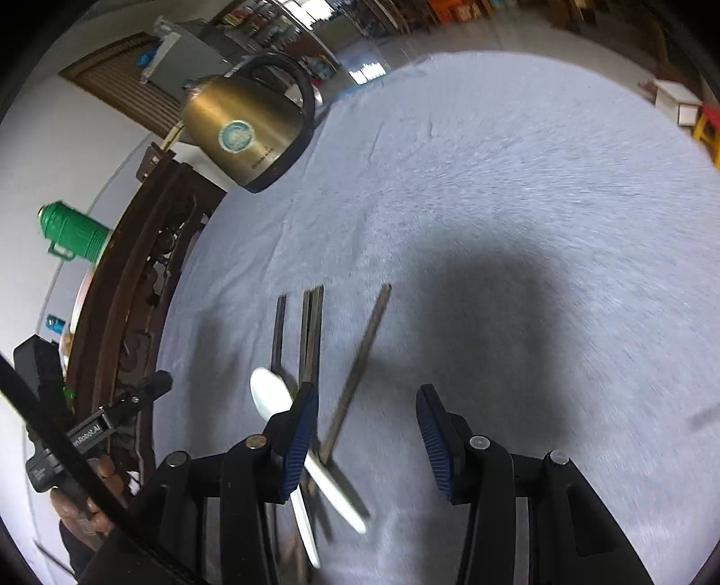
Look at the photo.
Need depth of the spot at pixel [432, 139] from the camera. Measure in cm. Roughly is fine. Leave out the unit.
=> 22
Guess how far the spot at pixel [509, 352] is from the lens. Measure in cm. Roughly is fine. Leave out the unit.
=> 13
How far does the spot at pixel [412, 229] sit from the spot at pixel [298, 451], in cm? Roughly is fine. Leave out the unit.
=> 17
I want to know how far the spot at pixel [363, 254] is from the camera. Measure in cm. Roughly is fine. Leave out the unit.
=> 22
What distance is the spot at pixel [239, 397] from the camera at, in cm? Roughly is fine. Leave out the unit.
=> 25
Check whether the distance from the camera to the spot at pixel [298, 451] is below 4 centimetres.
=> No.
